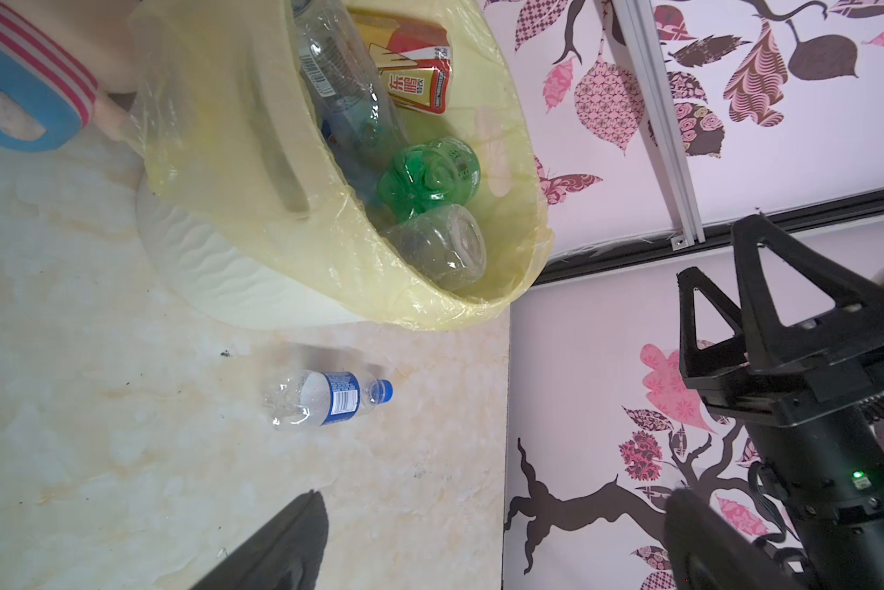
<question>Is `depth(the blue cap at pixel 380,393) - depth(the green bottle at pixel 430,176)` positive or negative? Answer in JSON.</question>
<answer>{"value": "positive"}</answer>
<question>Suppose you skip the blue cap at pixel 380,393 except when it is nearer the camera than the green bottle at pixel 430,176. Do you skip the blue cap at pixel 380,393? Answer in JSON.</question>
<answer>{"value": "yes"}</answer>
<question>Would it be wrong to say the gripper is to the left of the blue cap at pixel 380,393 in the wrist camera image? Answer in JSON.</question>
<answer>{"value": "yes"}</answer>
